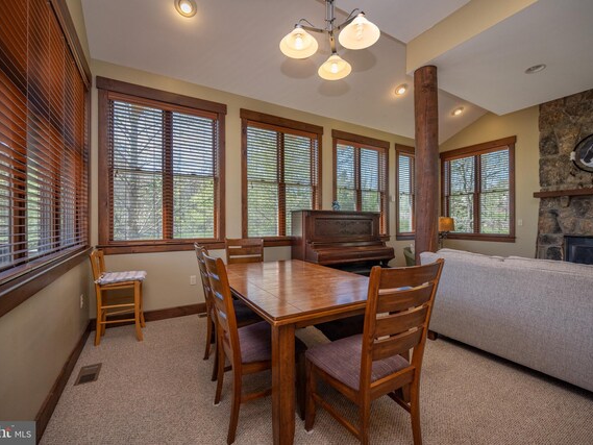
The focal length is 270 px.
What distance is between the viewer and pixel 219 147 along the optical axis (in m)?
3.59

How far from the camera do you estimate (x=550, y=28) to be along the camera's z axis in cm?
244

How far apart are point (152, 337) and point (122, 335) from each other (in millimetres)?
341

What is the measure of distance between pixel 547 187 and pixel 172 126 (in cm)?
591

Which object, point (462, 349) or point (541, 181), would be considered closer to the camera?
point (462, 349)

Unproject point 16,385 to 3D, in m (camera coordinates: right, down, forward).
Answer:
(-1.31, 0.76, 1.26)

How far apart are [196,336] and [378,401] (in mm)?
1831

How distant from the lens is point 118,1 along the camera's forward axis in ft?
8.12

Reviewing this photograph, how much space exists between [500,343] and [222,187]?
3.30 meters

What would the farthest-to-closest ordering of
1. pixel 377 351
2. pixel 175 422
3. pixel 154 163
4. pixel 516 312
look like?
pixel 154 163, pixel 516 312, pixel 175 422, pixel 377 351

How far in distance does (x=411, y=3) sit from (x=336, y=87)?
1441mm

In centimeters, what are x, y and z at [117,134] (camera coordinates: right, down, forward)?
(-203, -99, 305)

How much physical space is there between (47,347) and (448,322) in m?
3.01

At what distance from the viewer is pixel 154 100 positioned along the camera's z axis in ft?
10.5

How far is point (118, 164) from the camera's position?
3.06 m

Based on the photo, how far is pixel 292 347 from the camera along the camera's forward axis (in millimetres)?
1271

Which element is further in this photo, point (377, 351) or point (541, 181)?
point (541, 181)

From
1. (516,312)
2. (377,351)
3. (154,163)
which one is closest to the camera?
(377,351)

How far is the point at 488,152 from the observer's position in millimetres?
5269

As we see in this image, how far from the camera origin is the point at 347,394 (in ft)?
4.10

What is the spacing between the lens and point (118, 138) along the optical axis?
10.0 ft

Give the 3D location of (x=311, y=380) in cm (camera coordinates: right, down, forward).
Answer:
(8, 86, 146)

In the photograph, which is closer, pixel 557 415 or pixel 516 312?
pixel 557 415
